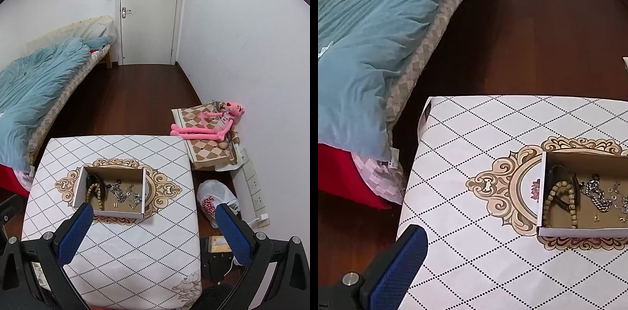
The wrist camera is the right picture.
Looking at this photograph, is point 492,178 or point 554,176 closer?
point 554,176

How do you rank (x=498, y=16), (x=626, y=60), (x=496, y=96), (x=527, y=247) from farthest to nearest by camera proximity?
1. (x=498, y=16)
2. (x=626, y=60)
3. (x=496, y=96)
4. (x=527, y=247)

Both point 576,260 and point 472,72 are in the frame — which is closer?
point 576,260

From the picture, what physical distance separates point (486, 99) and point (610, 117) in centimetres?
27.1

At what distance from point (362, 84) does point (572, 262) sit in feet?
1.731

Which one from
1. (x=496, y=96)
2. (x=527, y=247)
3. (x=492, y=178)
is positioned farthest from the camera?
(x=496, y=96)

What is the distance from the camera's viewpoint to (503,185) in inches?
16.99

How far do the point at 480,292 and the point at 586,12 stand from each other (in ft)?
6.018

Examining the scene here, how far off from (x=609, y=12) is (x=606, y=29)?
0.899 ft

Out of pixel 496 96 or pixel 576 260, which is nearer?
pixel 576 260

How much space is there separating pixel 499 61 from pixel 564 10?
2.466 ft

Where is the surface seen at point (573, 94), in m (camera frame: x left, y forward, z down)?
(-0.467, 1.076, -0.290)

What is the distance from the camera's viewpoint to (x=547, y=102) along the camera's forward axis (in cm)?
50.2

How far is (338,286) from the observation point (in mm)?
70

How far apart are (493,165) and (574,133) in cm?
17.1

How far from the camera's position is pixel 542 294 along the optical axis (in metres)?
0.326

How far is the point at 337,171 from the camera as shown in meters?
0.626

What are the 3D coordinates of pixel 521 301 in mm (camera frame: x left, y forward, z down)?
(-63, 328, 226)

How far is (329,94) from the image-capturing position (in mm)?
459

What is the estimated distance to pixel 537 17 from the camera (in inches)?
57.53

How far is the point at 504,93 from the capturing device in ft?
3.775

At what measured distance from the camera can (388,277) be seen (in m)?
0.081

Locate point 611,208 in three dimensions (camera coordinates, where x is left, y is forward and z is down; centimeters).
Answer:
(-23.1, 36.4, 9.2)
